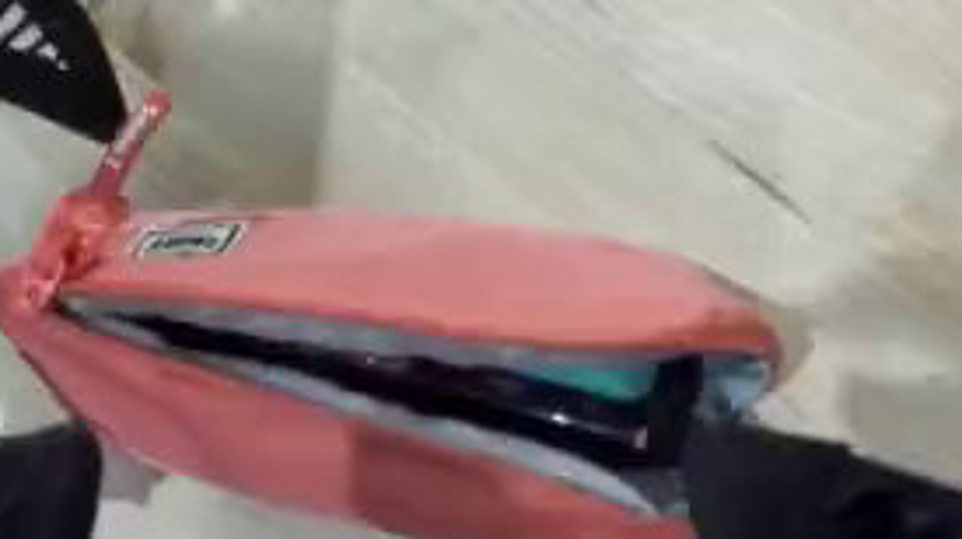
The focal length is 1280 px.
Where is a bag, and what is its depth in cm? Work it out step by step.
Location: (442, 379)
Edges: (314, 508), (405, 218)
Size in pixels = sqrt((405 - 314)^2 + (508 - 218)^2) = 304 px
Physical size: about 8.5 cm
Depth = focal length * physical size / size in pixels = 1280 * 8.5 / 304 = 35.8 cm
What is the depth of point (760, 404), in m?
0.368
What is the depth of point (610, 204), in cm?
38.1
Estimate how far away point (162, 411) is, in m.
0.349
